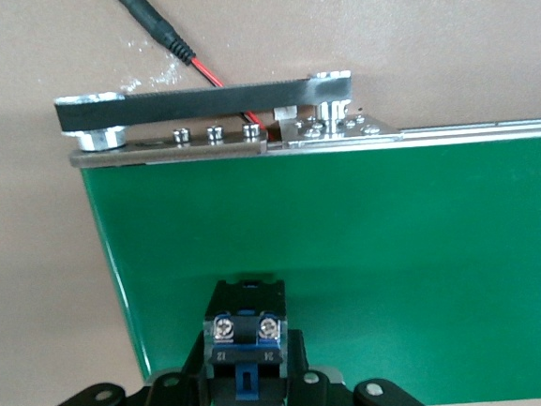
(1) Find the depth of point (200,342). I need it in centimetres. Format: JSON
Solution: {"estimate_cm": 14.6}
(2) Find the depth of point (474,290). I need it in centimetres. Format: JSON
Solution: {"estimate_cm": 16.9}
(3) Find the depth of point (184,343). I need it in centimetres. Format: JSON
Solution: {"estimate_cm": 17.9}
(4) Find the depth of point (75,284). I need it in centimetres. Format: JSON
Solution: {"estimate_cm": 24.5}
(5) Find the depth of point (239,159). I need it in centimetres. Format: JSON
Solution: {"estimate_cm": 14.5}
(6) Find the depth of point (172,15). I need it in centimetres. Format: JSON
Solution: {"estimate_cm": 18.7}
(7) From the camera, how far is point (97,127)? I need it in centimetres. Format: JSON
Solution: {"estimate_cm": 14.1}
